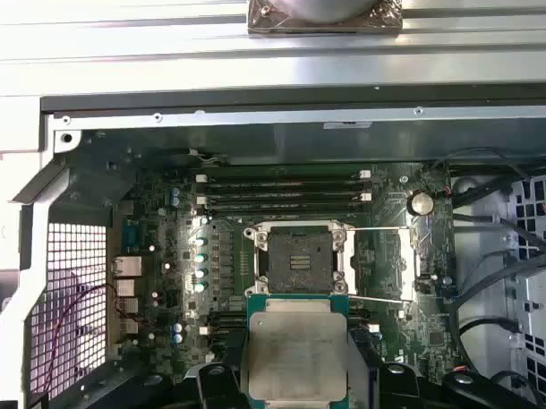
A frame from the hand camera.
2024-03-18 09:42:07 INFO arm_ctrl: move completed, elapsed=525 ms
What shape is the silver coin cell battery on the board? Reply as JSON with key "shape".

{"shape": "round"}

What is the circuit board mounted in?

an open metal computer case

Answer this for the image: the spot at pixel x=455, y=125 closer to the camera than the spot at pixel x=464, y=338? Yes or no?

yes

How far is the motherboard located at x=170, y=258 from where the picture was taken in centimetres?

about 33.1 cm

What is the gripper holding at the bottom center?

a CPU

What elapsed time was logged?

525 ms

